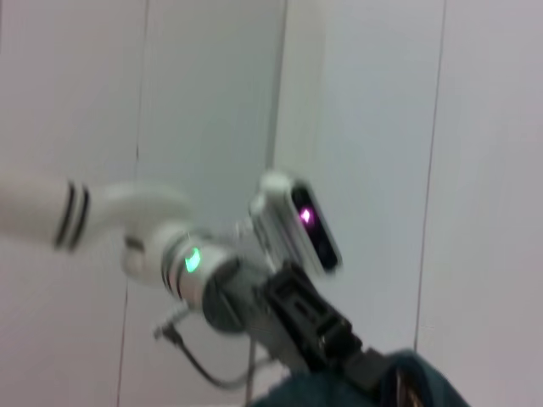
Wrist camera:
What's the z-distance of the spot at pixel (75,337) from the camera? Answer in m.

Around 1.49 meters.

If I'm looking through this camera, how far away is the spot at pixel (22,56)? Answer in m.

Looks like 1.36 meters.

Camera-wise, the spot at pixel (140,346) or the spot at pixel (465,292), which is closer?

The spot at pixel (465,292) is closer.

What's the camera-distance offset of the spot at pixel (5,281) beyond the spot at pixel (519,296)? Answer in m.

The spot at pixel (5,281) is 0.89 meters farther back.

Estimate the distance from the camera to the spot at pixel (40,85). Answer in m.

1.38 meters, roughly.

Measure how far the spot at pixel (5,281) and the spot at pixel (22,56) are from each other. Answer in m.

~0.61 meters

how far between the spot at pixel (140,346) and the spot at pixel (465,292)
Answer in m.

Somewhere around 1.15 meters.

